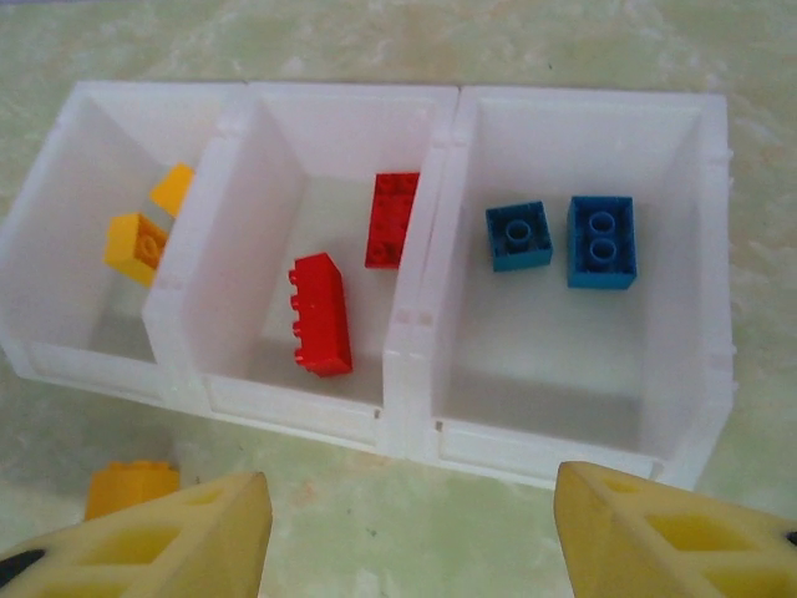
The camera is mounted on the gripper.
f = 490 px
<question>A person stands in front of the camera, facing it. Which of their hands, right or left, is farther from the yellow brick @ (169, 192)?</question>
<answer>left</answer>
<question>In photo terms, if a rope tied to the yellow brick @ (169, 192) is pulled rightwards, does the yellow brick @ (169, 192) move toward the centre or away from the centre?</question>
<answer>toward the centre</answer>
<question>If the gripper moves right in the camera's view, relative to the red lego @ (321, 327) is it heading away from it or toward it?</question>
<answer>away from it</answer>
